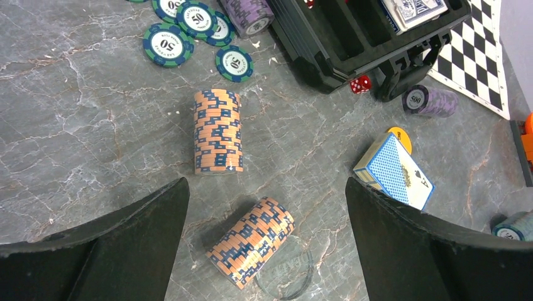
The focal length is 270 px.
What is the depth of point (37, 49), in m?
0.21
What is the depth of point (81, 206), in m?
0.20
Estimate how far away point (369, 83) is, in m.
0.34
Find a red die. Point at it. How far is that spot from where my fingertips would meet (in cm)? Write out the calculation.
Where the fingertips would meet: at (267, 185), depth ≈ 14.9 cm
Red die: at (357, 89), depth ≈ 33.9 cm
Forward = object depth − fingertip depth = 33.9 − 14.9 = 19.0 cm
Right of the fingertips ≈ 11.1 cm
Down from the fingertips ≈ -9.6 cm
Straight-line distance = √(forward² + right² + down²) = √(19.0² + 11.1² + (-9.6)²) = 24.0 cm
